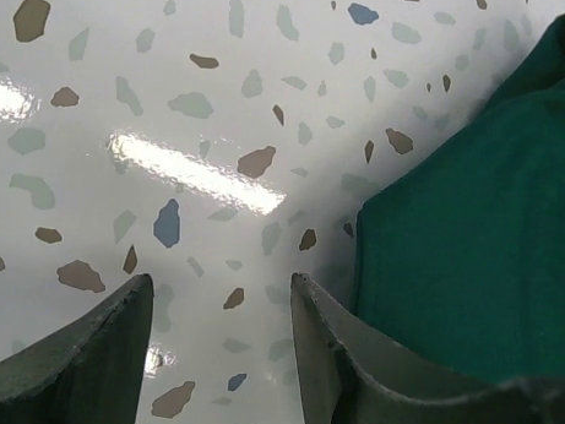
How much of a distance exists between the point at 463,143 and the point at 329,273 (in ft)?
0.303

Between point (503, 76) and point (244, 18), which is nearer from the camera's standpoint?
point (244, 18)

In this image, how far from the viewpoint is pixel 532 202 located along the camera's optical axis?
234 millimetres

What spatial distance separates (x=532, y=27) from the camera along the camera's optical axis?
321mm

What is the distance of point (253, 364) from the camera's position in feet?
0.779

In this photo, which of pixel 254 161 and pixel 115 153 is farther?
pixel 254 161

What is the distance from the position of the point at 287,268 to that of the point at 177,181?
0.235 ft

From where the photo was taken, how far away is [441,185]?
214 millimetres

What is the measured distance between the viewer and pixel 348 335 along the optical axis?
0.316 feet

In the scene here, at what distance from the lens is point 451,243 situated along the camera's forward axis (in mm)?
215

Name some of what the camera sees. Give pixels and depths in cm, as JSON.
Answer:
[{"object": "glossy tabletop", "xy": [193, 167], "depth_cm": 22.0}]

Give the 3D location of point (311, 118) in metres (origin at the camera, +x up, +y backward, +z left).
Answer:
(0.048, -0.248, -0.015)

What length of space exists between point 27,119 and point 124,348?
126mm

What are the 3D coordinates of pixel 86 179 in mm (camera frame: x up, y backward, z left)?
(14, -198, 84)

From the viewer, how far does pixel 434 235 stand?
0.697 feet

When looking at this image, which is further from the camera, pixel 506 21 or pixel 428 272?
pixel 506 21

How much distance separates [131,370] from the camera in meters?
0.115

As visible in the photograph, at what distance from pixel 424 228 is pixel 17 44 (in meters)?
0.187
